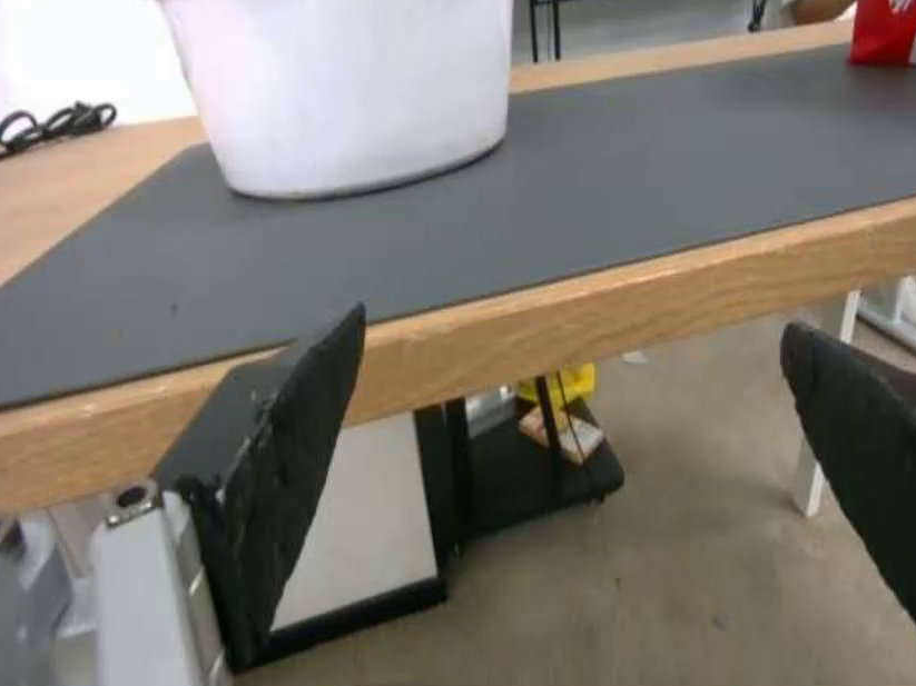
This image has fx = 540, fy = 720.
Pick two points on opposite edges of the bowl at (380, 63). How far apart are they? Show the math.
Physical size ≈ 19.0 cm
Edges: (185, 77), (511, 55)
Apparent size = √((511 − 185)² + (77 − 55)²) = 327 px
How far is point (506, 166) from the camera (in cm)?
33.9
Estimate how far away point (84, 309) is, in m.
0.23
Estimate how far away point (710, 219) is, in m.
0.24
